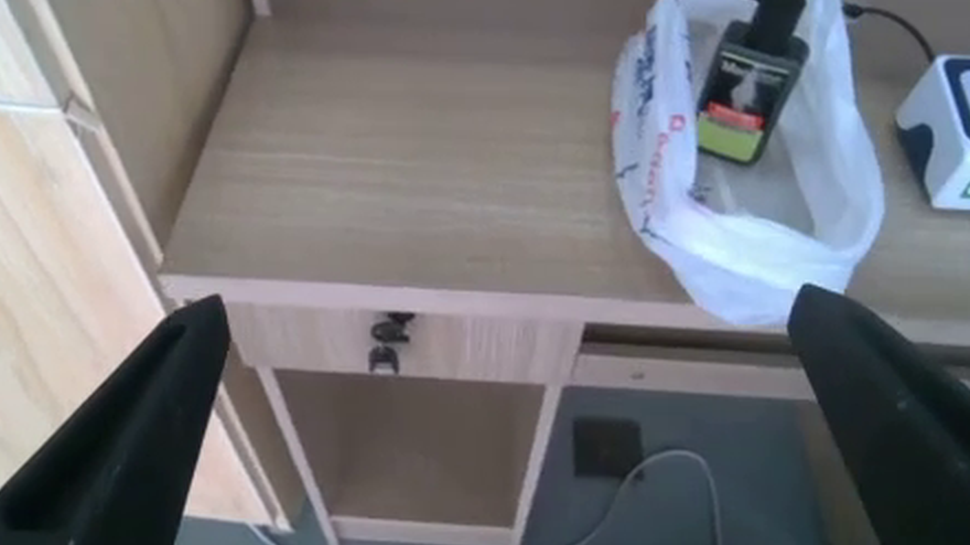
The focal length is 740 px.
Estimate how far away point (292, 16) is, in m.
0.714
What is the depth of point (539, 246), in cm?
54.7
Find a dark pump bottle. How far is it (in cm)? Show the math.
Pixel: (759, 58)
Edge pixels: (715, 57), (791, 88)
Span in the image = √((791 − 715)² + (88 − 57)²) = 82 px
Physical span ≈ 5.9 cm
Distance from the camera = focal length × physical span / span in the image = 740 × 5.9 / 82 = 53.2 cm
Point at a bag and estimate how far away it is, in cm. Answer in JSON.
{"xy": [759, 230], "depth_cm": 44.5}
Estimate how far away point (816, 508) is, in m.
1.176
